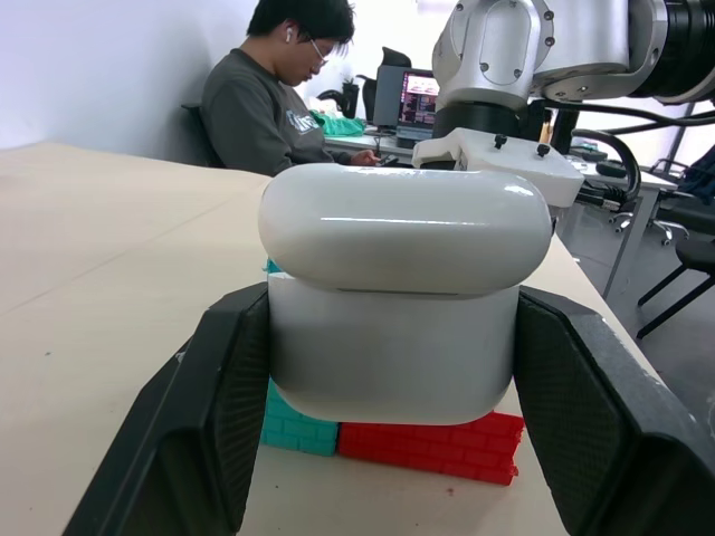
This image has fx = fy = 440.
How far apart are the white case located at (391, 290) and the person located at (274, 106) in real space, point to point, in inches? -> Approx. 38.4in
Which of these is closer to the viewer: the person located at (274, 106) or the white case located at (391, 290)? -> The white case
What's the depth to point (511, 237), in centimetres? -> Approx. 7.4cm
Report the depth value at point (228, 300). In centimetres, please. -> Approx. 8.6cm
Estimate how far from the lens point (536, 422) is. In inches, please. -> Approx. 3.2in
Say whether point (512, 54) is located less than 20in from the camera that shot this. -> Yes
